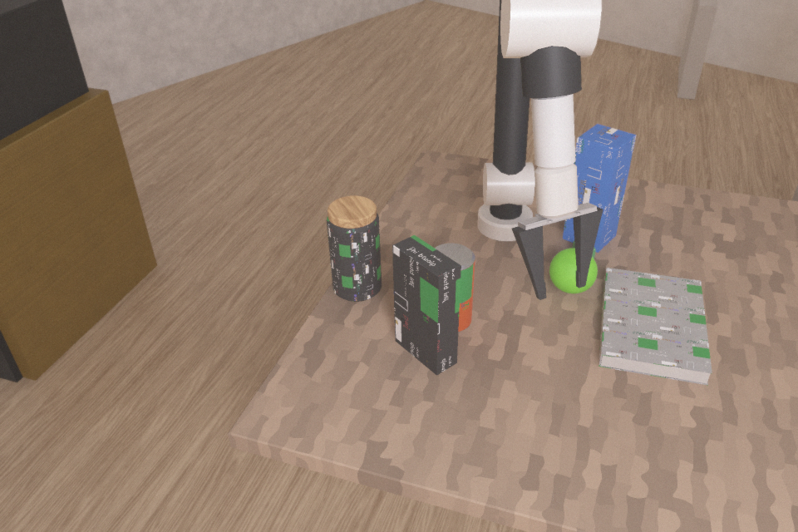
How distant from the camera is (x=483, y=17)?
4.943 m

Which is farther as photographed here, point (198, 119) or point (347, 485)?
point (198, 119)

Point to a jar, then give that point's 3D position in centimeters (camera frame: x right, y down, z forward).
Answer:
(354, 248), at (-6.6, -2.6, 101.0)

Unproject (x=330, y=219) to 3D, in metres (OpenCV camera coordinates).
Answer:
(-0.100, -0.069, 1.004)

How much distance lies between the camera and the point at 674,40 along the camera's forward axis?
419.8 cm

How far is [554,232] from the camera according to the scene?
1225mm

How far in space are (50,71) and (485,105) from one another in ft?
7.450

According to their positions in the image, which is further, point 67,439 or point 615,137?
point 67,439

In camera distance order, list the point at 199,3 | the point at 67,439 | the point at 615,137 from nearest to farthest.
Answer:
the point at 615,137
the point at 67,439
the point at 199,3

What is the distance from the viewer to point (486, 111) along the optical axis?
142.05 inches

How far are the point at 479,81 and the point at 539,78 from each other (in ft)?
11.292

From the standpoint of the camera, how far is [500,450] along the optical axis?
2.752 feet

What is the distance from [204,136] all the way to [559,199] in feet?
9.899

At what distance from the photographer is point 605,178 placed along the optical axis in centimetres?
109.3

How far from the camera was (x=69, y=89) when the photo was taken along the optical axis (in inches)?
80.66

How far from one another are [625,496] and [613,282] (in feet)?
1.245

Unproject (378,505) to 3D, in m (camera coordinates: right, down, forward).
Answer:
(-0.050, 0.594, 1.698)

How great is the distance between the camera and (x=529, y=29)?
2.010ft
